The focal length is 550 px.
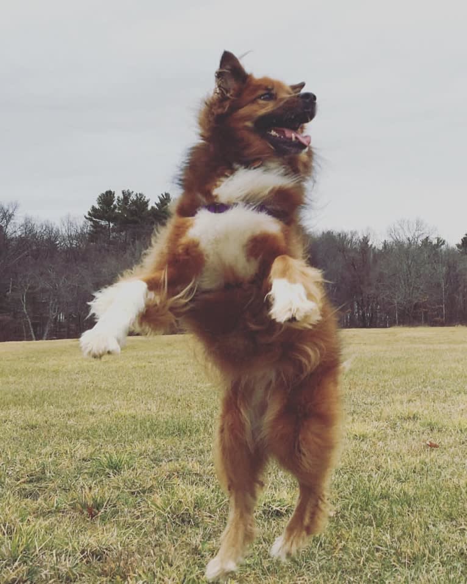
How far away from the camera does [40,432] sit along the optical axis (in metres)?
6.09

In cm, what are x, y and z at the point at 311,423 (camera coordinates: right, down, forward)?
(43, 72, 301)

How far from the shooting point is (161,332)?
2.92 m

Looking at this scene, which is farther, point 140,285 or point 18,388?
point 18,388

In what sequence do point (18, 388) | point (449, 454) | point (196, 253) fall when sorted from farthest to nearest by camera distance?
point (18, 388), point (449, 454), point (196, 253)

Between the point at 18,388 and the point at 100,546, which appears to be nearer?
the point at 100,546

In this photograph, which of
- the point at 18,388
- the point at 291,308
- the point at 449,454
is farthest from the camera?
the point at 18,388

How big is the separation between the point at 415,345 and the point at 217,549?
57.6 ft

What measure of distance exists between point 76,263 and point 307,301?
124ft

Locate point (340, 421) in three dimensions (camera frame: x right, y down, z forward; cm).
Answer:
(61, 74, 314)

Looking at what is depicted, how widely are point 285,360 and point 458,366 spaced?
32.4 feet

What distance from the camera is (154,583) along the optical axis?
9.39 feet

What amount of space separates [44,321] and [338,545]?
41.1 meters

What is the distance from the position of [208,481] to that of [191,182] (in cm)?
244

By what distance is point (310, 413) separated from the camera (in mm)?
3018

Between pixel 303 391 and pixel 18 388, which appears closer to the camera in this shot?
pixel 303 391

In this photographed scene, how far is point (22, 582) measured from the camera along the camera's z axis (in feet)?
9.52

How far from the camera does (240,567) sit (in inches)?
122

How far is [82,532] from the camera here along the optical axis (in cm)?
342

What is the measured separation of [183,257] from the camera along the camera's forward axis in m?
2.92

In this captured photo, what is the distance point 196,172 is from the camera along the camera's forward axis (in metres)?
3.19

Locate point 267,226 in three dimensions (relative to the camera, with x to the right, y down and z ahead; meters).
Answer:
(0.18, -0.35, 2.94)

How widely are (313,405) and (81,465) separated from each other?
8.66 feet
